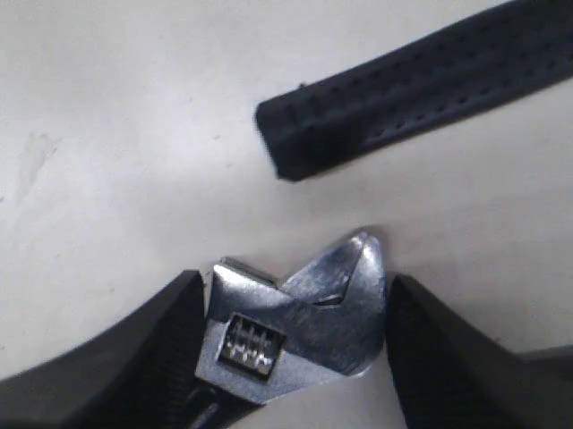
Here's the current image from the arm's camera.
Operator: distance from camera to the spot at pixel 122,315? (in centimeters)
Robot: Around 13.5 cm.
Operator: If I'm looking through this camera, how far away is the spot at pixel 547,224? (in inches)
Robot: The spot at pixel 547,224 sits about 4.7 in away.
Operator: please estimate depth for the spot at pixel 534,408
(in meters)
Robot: The depth is 0.066 m.
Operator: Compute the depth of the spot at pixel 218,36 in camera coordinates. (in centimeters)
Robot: About 12.5 cm.
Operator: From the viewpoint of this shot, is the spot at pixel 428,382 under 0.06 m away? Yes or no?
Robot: No
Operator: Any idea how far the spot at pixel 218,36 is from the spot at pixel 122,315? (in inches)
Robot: Looks like 3.5 in.
